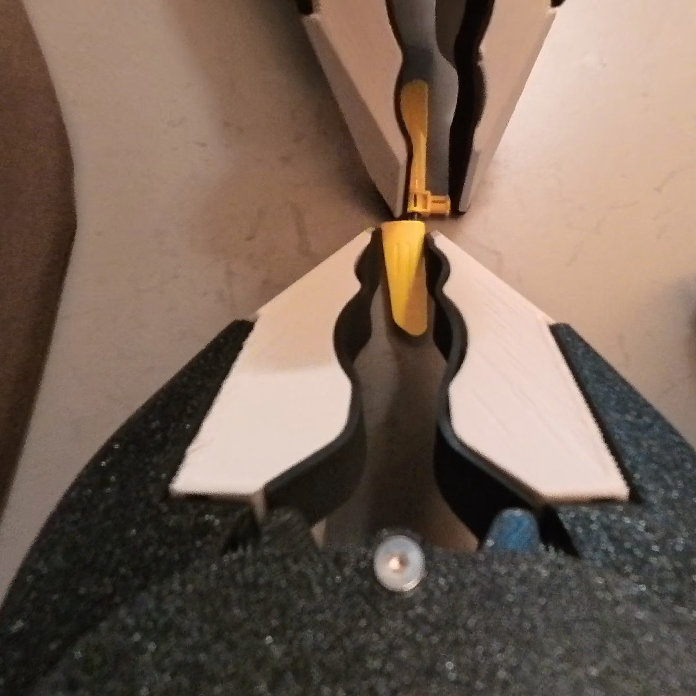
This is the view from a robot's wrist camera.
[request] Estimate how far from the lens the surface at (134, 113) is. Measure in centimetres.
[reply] 16.4 cm.
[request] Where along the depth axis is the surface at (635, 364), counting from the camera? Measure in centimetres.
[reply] 14.0 cm.
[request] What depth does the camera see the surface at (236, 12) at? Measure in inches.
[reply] 6.5 in.
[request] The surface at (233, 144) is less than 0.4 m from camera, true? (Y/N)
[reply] Y.
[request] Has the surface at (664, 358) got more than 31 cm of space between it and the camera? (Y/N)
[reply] N.
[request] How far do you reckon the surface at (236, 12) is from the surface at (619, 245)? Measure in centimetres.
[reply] 17.1 cm.
